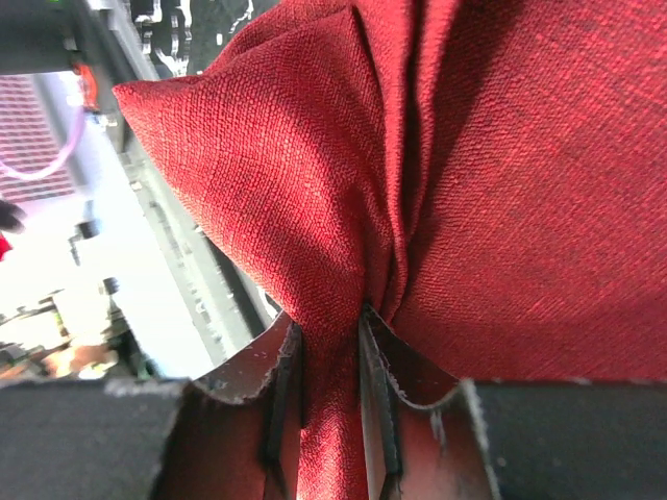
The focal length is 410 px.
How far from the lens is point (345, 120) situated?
106 millimetres

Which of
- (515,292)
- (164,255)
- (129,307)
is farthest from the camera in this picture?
(129,307)

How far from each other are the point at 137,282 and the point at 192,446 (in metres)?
0.549

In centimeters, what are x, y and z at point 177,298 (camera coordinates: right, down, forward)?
(-14.8, 4.1, 37.7)

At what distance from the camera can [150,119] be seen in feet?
0.347

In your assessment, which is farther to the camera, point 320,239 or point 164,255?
point 164,255

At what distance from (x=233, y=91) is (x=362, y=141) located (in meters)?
0.035

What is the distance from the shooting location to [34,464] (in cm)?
3.0

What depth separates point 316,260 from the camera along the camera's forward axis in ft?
0.367

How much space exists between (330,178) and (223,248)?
0.038 meters

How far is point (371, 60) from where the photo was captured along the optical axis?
0.105 metres

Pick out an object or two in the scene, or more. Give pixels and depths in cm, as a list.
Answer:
- napkin [334,386]: 12.3 cm

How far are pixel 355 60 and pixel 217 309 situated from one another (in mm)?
230

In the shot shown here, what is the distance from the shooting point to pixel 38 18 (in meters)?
0.288

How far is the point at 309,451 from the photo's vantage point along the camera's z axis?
127 millimetres

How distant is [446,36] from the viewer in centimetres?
8.7

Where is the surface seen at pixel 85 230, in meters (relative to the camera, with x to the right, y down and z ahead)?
(-0.435, -0.041, 0.699)

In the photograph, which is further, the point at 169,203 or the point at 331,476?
the point at 169,203
